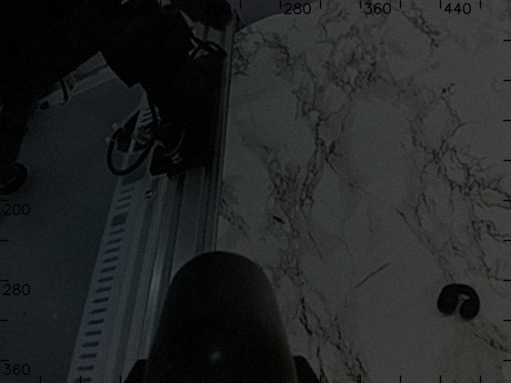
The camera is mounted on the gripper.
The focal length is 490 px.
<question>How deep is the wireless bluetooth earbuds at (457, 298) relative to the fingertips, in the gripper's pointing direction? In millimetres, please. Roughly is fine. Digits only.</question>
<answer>127</answer>
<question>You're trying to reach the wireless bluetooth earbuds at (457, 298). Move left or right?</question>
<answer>right</answer>
